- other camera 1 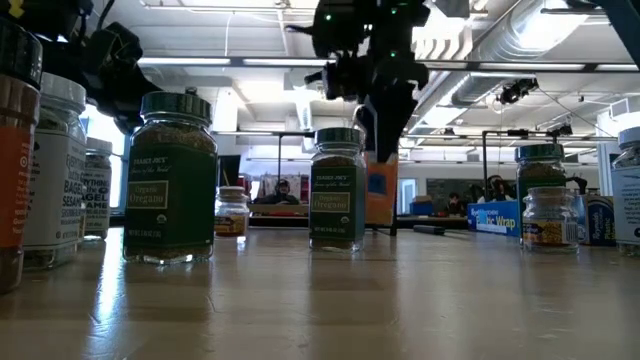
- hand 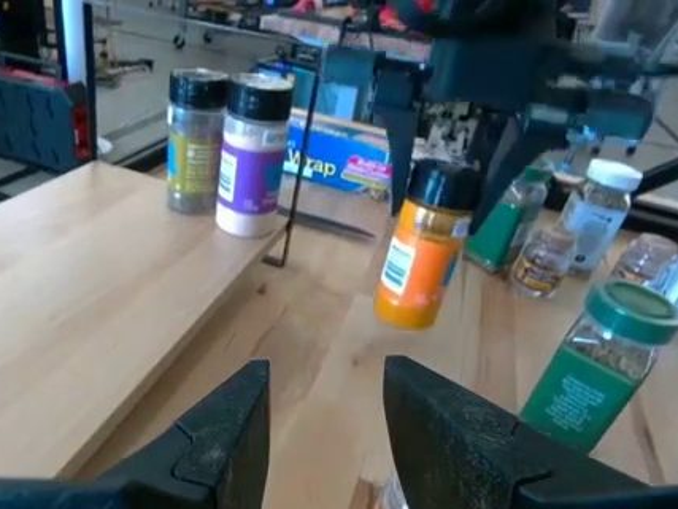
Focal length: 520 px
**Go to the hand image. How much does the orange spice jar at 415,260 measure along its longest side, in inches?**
4.5

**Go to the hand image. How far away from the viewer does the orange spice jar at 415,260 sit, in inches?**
13.2

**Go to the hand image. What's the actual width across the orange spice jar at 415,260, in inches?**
1.8

